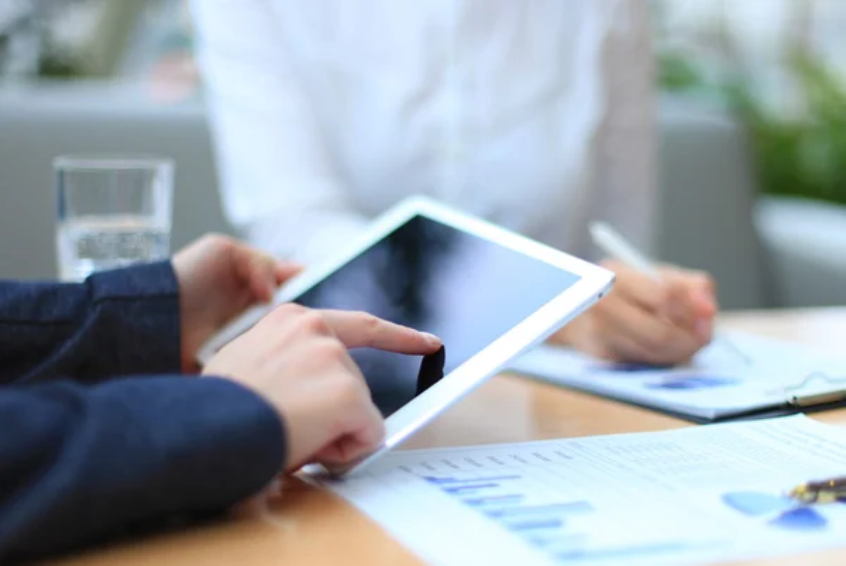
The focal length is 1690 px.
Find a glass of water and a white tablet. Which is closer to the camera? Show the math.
Glass of water: at (112, 212), depth: about 118.6 cm
White tablet: at (443, 302), depth: about 92.6 cm
Comparison: 92.6 < 118.6
Closer to the camera: white tablet
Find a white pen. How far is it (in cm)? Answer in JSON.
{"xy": [636, 263], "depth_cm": 114.6}
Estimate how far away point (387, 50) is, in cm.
150.6
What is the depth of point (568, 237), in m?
1.54
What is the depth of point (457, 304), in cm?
91.7
